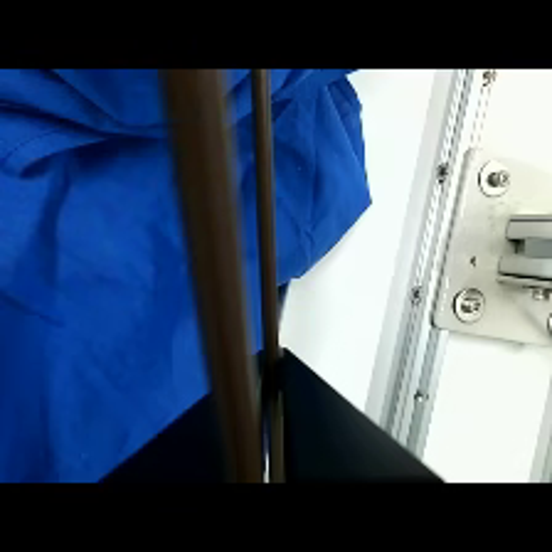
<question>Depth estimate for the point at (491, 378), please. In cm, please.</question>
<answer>34.9 cm</answer>
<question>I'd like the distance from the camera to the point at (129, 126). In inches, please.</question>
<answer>9.3 in</answer>
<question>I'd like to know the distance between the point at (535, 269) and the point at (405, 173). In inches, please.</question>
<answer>3.2 in</answer>
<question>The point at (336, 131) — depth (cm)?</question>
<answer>26.2 cm</answer>
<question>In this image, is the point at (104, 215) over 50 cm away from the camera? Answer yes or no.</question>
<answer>No</answer>
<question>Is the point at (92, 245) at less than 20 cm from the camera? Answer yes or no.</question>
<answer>No</answer>
